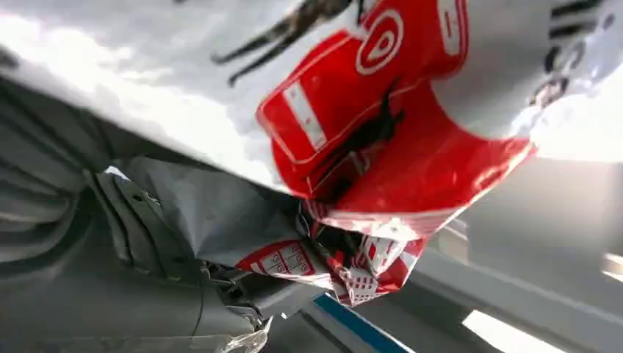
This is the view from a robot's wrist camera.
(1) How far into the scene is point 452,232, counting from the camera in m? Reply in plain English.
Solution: The z-distance from the camera to point 452,232 is 3.23 m.
